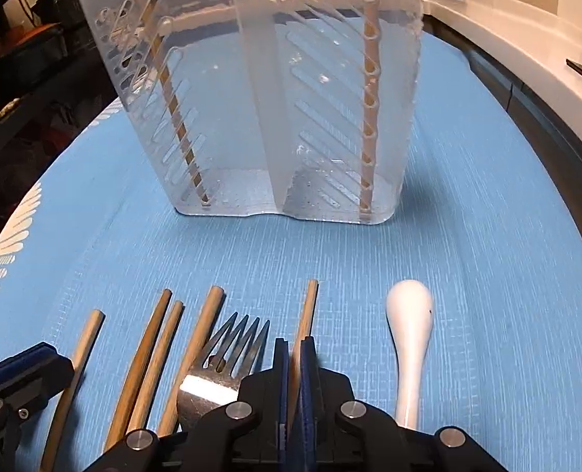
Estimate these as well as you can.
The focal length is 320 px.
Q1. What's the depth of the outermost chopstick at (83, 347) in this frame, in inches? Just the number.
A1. 5.3

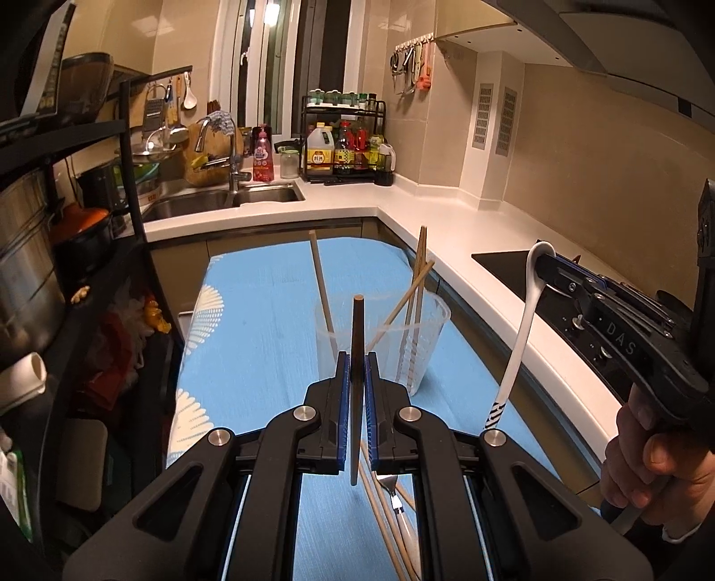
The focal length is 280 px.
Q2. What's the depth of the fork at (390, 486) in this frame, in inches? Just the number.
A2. 10.2

